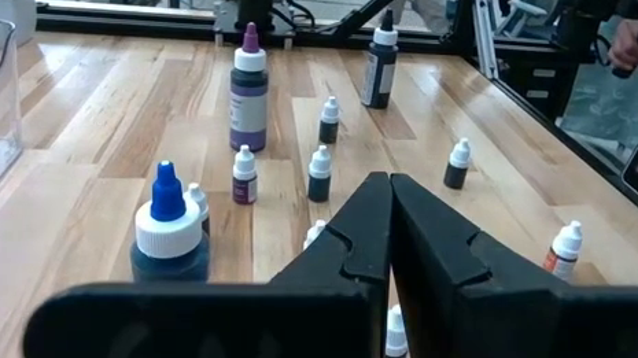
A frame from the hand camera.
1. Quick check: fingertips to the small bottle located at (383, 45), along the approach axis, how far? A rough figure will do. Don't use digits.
four hundred nineteen millimetres
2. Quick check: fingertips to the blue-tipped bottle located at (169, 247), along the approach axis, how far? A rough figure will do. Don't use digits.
sixty-three millimetres
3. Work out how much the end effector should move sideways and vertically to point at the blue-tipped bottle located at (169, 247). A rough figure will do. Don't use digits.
left by ninety millimetres, then down by sixty-one millimetres
